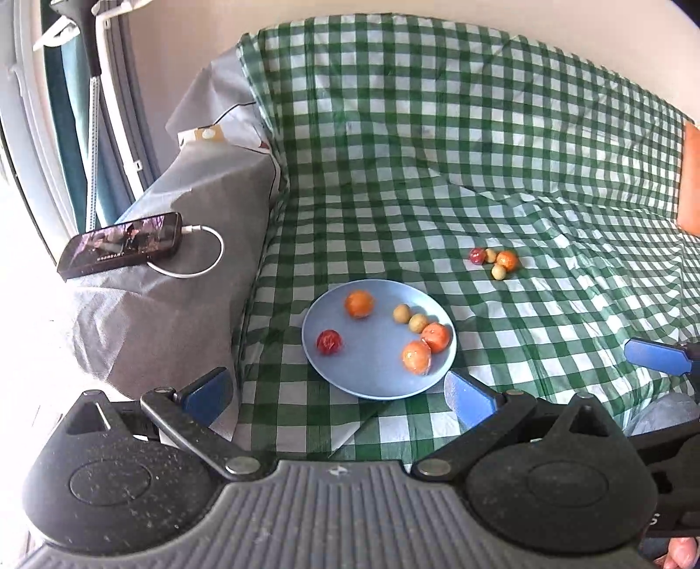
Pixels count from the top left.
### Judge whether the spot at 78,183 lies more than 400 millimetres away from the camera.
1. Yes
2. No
1

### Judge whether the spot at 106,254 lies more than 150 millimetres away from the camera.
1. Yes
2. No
1

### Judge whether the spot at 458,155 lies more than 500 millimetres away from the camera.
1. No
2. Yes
2

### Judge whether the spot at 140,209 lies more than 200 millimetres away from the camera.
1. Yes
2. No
1

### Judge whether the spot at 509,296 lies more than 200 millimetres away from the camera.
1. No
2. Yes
2

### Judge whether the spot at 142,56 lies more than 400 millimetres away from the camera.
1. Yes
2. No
1

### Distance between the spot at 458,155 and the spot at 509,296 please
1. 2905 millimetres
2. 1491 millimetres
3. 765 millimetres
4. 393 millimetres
4

